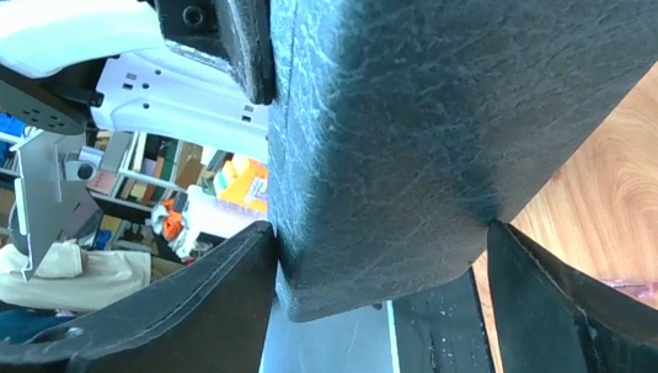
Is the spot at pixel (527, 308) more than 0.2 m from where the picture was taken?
No

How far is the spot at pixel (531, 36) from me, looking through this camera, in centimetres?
Depth: 7.4 cm.

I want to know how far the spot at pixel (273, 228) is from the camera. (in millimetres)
About 139 mm.

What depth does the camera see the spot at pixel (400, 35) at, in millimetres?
Looks like 68 mm.

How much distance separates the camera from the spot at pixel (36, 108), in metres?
It's about 0.454 m away.

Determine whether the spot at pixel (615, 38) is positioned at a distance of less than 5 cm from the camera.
No

